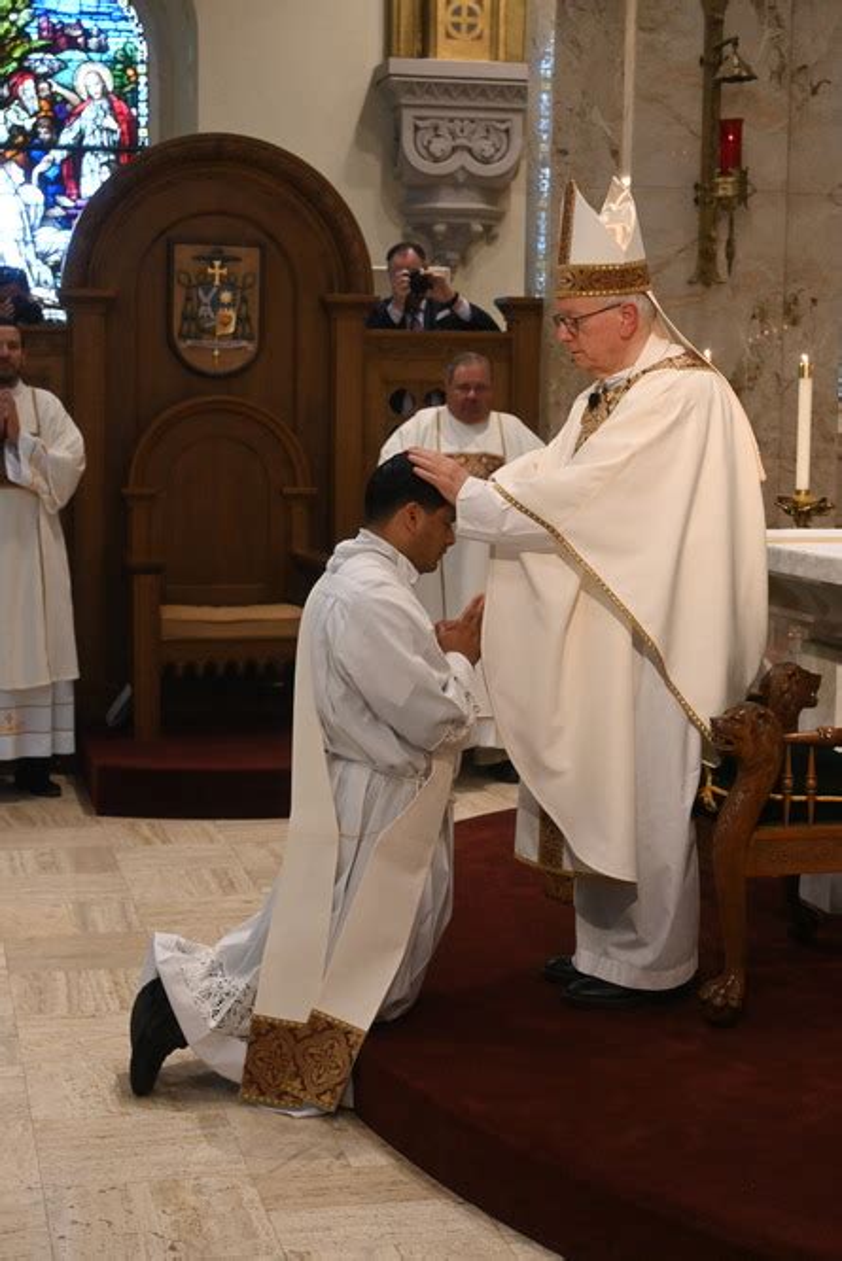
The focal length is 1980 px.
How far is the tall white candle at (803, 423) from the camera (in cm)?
498.6
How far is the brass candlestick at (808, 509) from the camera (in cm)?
508.6
